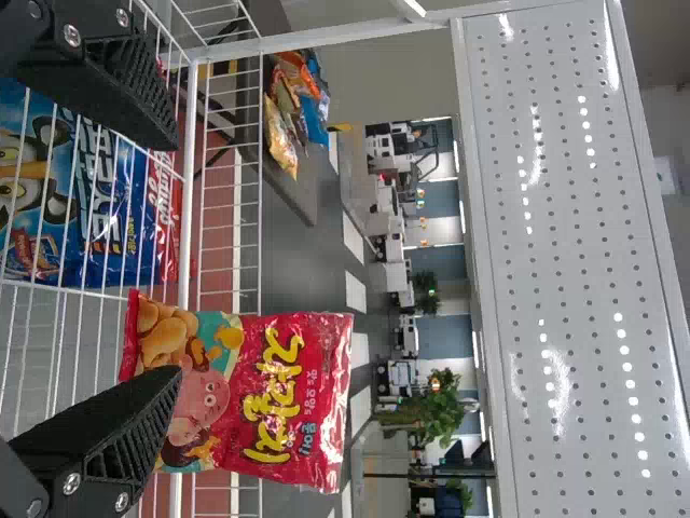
[request] For this image, is the camera closer to pixel 128,344 or not, when compared with pixel 557,53? Write 1 for yes and 0 for no.
[reply] 1
[request] how far pixel 640,264 from pixel 557,53
[reply] about 0.254 meters
[request] Please report the distance between the lens and pixel 661,342.
[reply] about 0.401 meters
[request] Looking at this photo, what's the depth of pixel 640,264?
[reply] about 0.418 meters
[request] how far away is pixel 125,277 from the camera in this shot
[reply] about 0.458 meters
[request] How much distance separates the camera from pixel 78,276?
[reply] about 0.439 meters
[request] Checking: how far is pixel 611,352 from my camera right now?
[reply] about 0.406 meters
